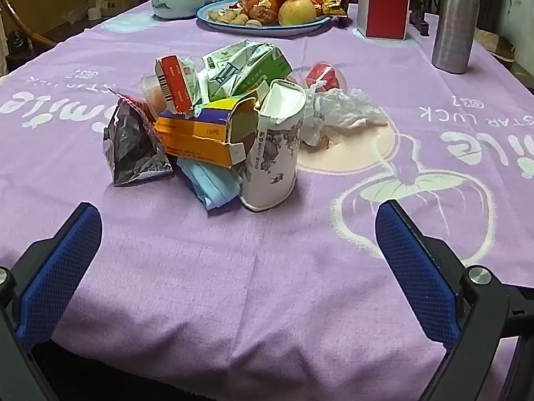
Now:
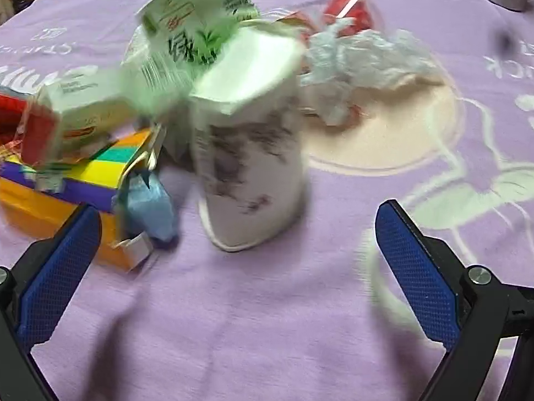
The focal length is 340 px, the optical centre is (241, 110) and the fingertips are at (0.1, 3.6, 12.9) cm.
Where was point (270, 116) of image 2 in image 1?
[293, 128]
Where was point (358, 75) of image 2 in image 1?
[328, 116]
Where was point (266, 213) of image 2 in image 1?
[280, 185]
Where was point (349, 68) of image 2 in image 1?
[322, 111]
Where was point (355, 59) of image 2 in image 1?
[326, 106]
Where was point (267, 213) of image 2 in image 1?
[281, 186]
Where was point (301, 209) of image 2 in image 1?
[294, 190]
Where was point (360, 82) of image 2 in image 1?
[328, 121]
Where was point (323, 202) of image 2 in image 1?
[307, 187]
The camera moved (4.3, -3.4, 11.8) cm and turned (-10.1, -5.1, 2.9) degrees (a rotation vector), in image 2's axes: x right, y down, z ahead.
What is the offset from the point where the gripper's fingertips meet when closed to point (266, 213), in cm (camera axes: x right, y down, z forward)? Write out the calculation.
Same point in image 1: (280, 185)
Lens distortion: small
With the camera's turn undone = (280, 185) rotated by (10.1, 5.1, -2.9) degrees = (312, 122)
Shift in y = 122 - 213 = -91 px
Pixels from centre = 122 - 110 = 12 px
Depth = (focal length * move down - pixels from centre * move ahead) / shift = (340 * (-3.4) - 12 * 11.8) / (-91) = (-1156 - 141.6) / (-91) = -1297.6 / (-91) = 14.3 cm
Right of the camera ~ 1.1 cm
Down from the camera ~ 4.5 cm
From the fingertips = (right, down, depth) - fingertips = (1.1, 4.5, 14.3) - (0.1, 3.6, 12.9) = (1.0, 0.9, 1.4) cm
Between the fingers? maybe
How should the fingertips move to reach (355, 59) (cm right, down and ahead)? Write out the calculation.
Same point in image 1: (326, 106)
Lens distortion: too large to triangulate
Depth ~ 20.3 cm
Right of the camera ~ 7.2 cm
Down from the camera ~ -3.2 cm
From the fingertips = (right, down, depth) - fingertips = (7.2, -3.2, 20.3) - (0.1, 3.6, 12.9) = (7.1, -6.8, 7.4) cm
Between the fingers? no
